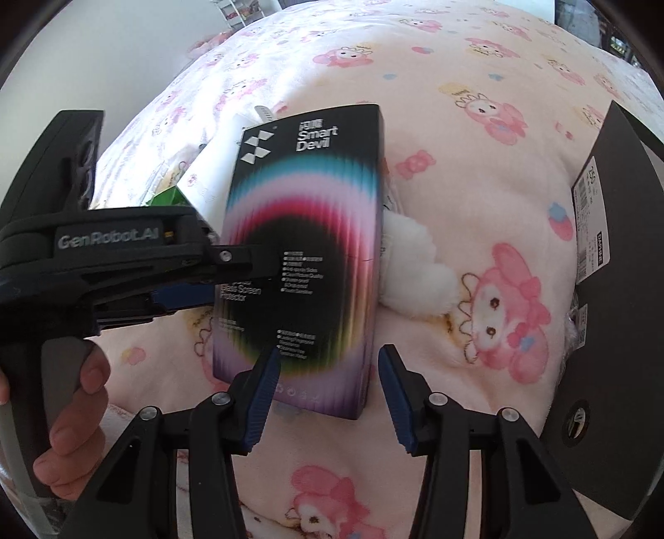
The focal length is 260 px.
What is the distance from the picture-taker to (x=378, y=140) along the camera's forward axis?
126 mm

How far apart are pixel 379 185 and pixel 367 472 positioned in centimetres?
16.3

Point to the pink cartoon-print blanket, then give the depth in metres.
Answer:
(477,186), 0.152 metres

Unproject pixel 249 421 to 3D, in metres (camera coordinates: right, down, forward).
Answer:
(-0.025, 0.044, 0.071)

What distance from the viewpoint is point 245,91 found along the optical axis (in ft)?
0.898

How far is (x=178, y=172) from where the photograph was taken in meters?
0.255

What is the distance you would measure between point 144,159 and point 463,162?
423 millimetres

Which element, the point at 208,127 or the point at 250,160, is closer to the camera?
the point at 250,160

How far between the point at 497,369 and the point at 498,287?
0.050 m

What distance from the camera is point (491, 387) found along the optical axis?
11.9 centimetres

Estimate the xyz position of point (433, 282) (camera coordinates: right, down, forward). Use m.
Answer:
(0.059, 0.000, 0.135)

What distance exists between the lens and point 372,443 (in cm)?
12.7

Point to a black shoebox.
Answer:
(613, 290)

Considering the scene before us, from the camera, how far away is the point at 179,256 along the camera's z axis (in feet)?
0.250

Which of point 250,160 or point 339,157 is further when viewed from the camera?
point 250,160

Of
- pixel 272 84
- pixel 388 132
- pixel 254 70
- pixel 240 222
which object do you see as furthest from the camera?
pixel 254 70

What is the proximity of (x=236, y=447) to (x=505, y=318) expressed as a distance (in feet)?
0.503

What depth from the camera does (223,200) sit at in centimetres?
18.0

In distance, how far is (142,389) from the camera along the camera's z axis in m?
0.156
